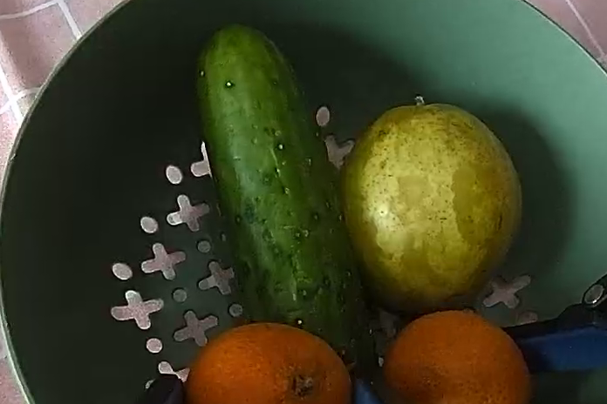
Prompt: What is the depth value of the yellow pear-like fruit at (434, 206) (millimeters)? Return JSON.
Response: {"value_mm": 186}

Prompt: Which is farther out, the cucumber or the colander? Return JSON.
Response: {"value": "colander"}

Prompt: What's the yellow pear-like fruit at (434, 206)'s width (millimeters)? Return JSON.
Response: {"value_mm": 55}

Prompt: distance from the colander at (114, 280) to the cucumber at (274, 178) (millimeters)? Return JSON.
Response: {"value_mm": 68}

